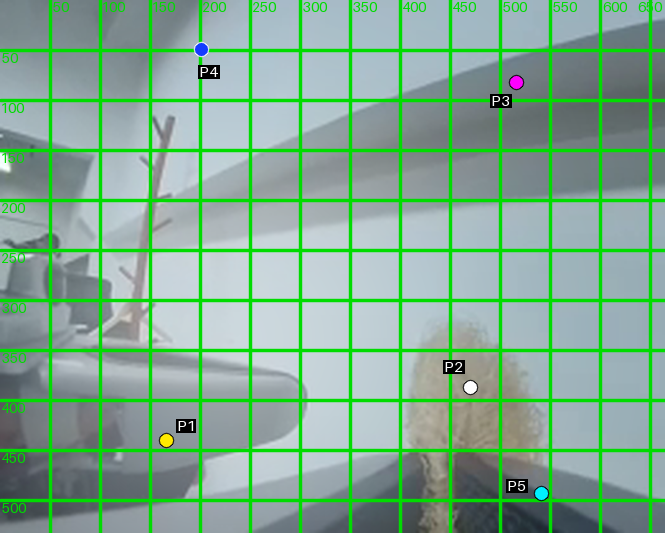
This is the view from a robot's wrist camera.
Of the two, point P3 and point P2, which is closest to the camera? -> point P2
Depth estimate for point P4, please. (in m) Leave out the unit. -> 1.698
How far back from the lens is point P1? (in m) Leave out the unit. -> 0.118
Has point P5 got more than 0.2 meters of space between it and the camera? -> no
